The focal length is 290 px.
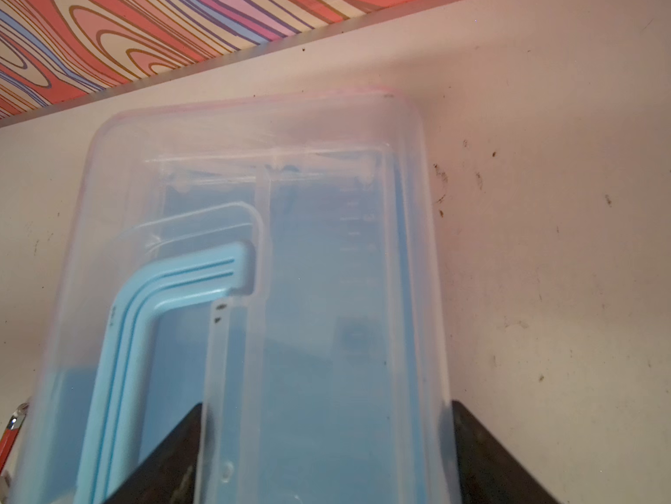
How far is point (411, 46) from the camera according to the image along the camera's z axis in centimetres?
26.6

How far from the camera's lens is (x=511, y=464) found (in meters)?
0.07

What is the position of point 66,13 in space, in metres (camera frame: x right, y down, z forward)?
(-0.323, -0.268, 0.337)

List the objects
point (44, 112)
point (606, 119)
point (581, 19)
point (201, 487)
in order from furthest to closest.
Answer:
point (44, 112)
point (581, 19)
point (606, 119)
point (201, 487)

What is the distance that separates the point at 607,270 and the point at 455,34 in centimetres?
20.7

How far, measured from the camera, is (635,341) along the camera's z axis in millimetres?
170

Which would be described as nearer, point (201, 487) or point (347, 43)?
point (201, 487)

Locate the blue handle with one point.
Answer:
(134, 336)

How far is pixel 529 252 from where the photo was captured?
0.643ft

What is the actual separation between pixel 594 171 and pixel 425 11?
0.633ft

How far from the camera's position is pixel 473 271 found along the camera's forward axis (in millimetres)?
203

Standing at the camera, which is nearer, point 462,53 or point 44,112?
point 462,53

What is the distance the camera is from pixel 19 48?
1.263ft

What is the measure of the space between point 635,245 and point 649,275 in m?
0.02

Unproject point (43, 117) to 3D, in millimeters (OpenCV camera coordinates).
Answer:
(-472, -205, 452)

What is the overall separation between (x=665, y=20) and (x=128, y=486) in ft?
1.18

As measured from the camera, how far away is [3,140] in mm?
479

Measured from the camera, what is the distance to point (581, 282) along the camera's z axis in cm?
18.4
